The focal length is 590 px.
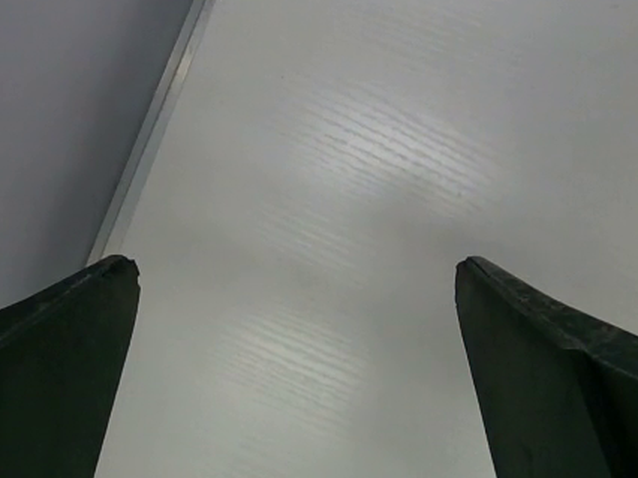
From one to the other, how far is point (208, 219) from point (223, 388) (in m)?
0.090

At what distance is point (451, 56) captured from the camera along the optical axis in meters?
0.286

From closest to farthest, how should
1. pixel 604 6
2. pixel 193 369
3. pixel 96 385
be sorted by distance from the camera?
1. pixel 96 385
2. pixel 604 6
3. pixel 193 369

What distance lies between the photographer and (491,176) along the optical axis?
11.28 inches

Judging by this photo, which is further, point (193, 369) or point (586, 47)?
point (193, 369)

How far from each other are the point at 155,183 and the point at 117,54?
0.070 meters

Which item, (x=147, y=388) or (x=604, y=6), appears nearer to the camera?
(x=604, y=6)

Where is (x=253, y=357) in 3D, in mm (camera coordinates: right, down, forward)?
(-34, 62, 312)

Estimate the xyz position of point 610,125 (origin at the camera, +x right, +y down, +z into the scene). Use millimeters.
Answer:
(139, -55, 277)

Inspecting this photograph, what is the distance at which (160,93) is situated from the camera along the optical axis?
322 millimetres

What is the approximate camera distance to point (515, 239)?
28.7cm

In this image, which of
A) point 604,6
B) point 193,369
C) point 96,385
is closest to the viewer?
point 96,385

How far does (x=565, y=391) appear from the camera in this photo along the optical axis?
0.288 feet

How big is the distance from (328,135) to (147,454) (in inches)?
7.85

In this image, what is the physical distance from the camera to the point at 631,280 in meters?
0.280

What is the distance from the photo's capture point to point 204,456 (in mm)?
321

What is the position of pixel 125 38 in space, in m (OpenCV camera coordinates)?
(-0.101, -0.105, 0.298)

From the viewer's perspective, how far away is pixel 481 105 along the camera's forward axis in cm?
28.5

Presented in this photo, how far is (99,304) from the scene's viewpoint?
12.7 cm

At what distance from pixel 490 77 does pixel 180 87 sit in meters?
0.164

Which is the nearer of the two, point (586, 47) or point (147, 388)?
point (586, 47)

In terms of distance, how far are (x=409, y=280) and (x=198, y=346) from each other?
0.386ft

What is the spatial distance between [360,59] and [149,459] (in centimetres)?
24.2
